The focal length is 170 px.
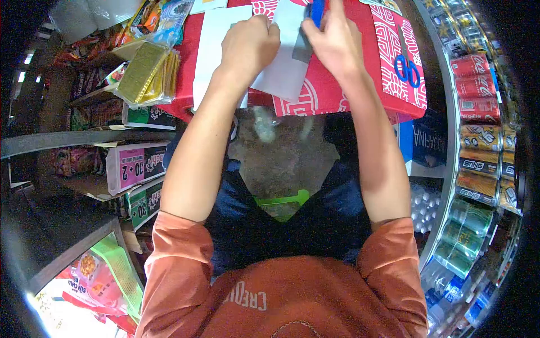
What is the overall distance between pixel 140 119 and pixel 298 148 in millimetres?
613

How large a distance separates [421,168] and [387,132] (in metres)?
0.440

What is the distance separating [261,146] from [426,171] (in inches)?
27.10

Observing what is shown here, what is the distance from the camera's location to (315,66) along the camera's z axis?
0.248 metres

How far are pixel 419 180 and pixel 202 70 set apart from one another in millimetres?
705

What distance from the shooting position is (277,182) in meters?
0.758

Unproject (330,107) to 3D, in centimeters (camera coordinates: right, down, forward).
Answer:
(11.0, -10.3, 25.8)

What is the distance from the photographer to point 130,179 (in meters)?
0.340

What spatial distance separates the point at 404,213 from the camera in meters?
0.202

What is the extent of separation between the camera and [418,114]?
0.859ft

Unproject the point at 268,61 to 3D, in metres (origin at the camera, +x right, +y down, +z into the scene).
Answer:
(0.006, -0.142, 0.196)

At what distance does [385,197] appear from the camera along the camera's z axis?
0.688 feet

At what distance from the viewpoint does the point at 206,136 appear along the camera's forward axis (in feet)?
0.641

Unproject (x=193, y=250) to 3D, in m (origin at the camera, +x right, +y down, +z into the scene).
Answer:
(-0.087, 0.099, 0.184)

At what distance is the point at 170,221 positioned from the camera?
0.197 metres

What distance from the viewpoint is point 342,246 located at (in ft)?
1.040
